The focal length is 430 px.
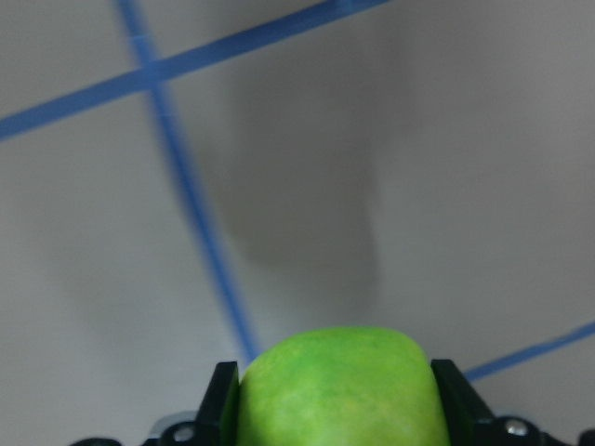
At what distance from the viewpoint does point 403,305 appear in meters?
0.260

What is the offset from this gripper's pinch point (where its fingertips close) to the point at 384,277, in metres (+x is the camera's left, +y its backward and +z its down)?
(-0.037, -0.094, -0.026)

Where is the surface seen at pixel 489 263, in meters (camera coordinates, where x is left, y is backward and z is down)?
(-0.114, -0.260, 0.023)

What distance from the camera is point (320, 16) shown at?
21.1cm

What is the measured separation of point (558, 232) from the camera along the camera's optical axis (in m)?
0.260

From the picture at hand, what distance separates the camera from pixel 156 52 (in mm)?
207

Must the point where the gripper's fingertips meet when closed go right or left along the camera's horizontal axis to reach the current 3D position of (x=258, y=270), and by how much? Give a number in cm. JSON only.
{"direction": "left", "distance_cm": 3.6}

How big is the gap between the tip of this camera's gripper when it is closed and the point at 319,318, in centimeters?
9.6

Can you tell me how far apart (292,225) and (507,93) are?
137 mm

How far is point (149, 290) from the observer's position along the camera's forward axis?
23.8cm

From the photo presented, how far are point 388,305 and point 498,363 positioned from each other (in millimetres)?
89

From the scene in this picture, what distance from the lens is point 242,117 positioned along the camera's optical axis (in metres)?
0.220

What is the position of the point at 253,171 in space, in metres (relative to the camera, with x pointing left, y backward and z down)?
(0.025, -0.228, -0.028)

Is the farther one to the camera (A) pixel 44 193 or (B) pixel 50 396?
(B) pixel 50 396

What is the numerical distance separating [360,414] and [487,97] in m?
0.184

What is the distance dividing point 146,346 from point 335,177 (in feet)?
0.472

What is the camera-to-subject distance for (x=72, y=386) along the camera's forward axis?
0.814 feet

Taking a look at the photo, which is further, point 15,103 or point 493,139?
point 493,139

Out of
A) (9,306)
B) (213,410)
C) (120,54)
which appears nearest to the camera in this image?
(213,410)

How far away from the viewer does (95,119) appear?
8.32 inches

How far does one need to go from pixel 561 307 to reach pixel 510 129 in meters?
0.121

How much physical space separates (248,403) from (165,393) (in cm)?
13.8

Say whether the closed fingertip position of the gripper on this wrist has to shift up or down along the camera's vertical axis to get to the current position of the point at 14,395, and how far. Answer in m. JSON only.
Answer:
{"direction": "down", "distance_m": 0.040}

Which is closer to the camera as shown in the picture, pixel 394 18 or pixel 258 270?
pixel 394 18

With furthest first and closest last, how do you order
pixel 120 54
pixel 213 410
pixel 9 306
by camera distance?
pixel 9 306, pixel 120 54, pixel 213 410

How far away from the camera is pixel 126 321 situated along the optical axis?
241 millimetres

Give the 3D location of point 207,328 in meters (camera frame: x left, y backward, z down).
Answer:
(0.053, -0.249, 0.060)
